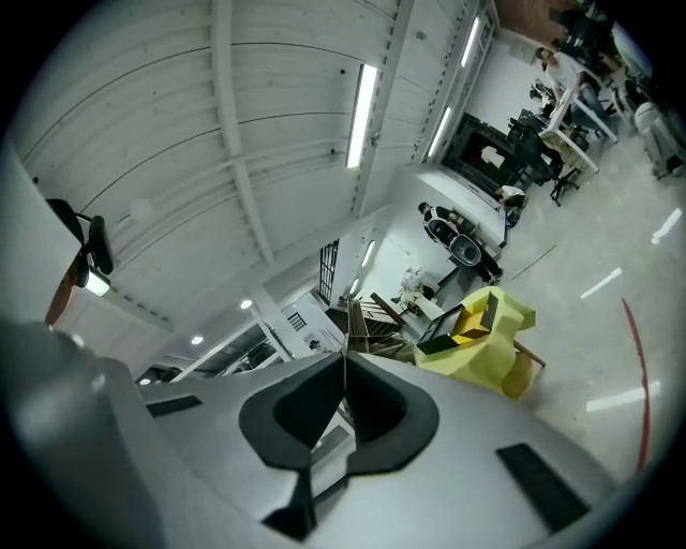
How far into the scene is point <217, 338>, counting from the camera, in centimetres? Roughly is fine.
~263 cm
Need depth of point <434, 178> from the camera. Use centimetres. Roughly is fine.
~343 cm
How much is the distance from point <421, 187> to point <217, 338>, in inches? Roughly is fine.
~217 in
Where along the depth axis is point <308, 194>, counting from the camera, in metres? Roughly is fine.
~2.32 m
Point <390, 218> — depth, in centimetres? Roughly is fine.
~437 cm
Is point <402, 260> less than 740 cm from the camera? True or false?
true
